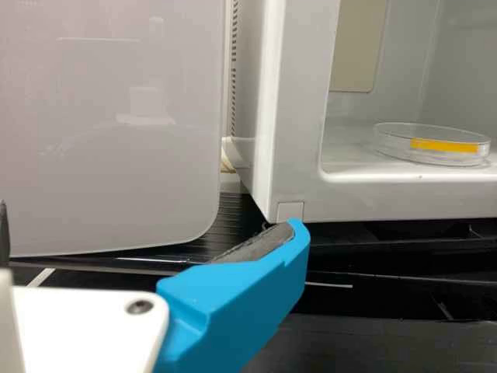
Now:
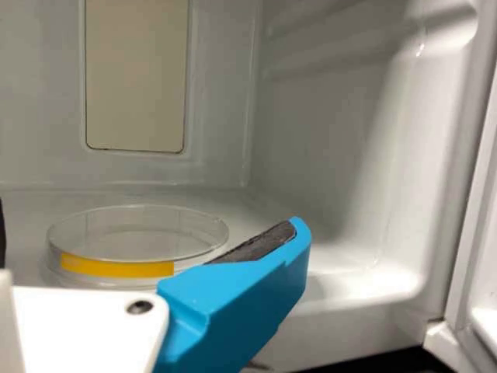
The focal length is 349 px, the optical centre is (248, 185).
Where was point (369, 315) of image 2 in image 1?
out of view
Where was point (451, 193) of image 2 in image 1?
out of view
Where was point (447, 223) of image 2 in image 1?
out of view
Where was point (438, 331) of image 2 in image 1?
out of view
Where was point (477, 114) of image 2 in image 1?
out of view
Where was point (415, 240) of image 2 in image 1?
out of view
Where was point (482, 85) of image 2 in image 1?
out of view
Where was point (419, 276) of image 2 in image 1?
out of view
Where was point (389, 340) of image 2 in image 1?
out of view
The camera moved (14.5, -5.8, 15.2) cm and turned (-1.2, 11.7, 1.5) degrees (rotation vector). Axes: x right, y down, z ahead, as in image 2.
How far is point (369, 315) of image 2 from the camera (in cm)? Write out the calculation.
Match in image 1: out of view, so can't triangulate
Depth by eye ~ 15.2 cm
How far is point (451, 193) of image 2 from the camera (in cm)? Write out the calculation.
Match in image 1: out of view, so can't triangulate
Depth by eye ~ 15.9 cm
